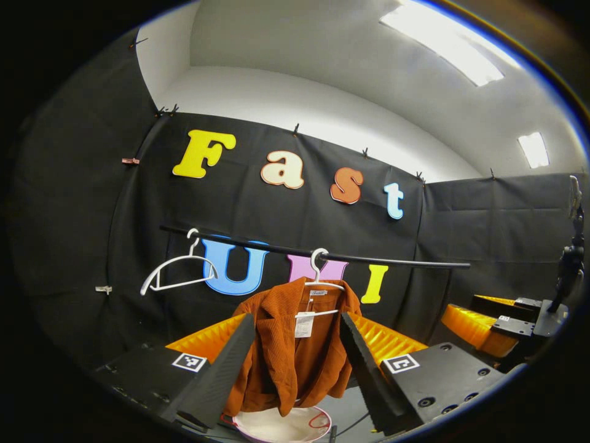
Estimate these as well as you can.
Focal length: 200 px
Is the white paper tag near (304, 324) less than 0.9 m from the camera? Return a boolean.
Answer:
true
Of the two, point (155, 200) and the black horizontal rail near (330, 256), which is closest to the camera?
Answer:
the black horizontal rail near (330, 256)
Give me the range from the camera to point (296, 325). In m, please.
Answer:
roughly 0.400 m
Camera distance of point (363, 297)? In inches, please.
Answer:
roughly 37.5 in
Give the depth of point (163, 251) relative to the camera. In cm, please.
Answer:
roughly 77.3 cm
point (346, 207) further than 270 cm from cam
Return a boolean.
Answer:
false
